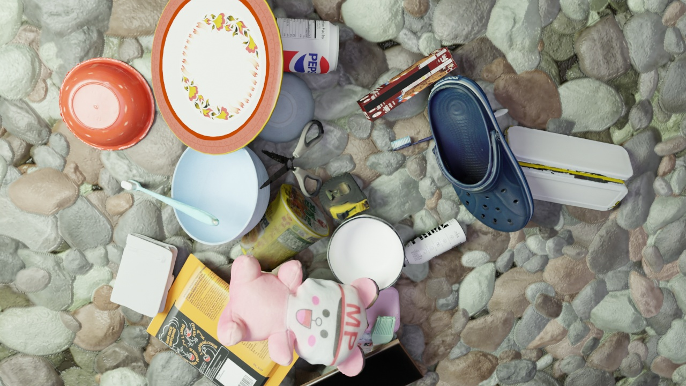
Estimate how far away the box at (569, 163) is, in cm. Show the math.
Endpoints: (508, 145), (632, 168)
Physical span ≈ 20.1 cm
Span in pixels = √((632 - 508)² + (168 - 145)²) = 126 px
Focal length ≈ 490 px
Distance = focal length × physical span / span in pixels = 490 × 20.1 / 126 = 78.2 cm
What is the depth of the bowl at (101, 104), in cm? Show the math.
Endpoints: (58, 104), (154, 104)
Physical span ≈ 13.2 cm
Span in pixels = 154 - 58 = 96 px
Distance = focal length × physical span / span in pixels = 490 × 13.2 / 96 = 67.4 cm
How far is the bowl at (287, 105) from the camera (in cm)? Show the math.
Endpoints: (299, 77), (273, 142)
Physical span ≈ 10.1 cm
Span in pixels = √((299 - 273)² + (142 - 77)²) = 70 px
Distance = focal length × physical span / span in pixels = 490 × 10.1 / 70 = 70.7 cm
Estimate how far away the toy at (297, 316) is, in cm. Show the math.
Endpoints: (228, 301), (366, 327)
Physical span ≈ 19.5 cm
Span in pixels = √((366 - 228)² + (327 - 301)²) = 140 px
Distance = focal length × physical span / span in pixels = 490 × 19.5 / 140 = 68.2 cm
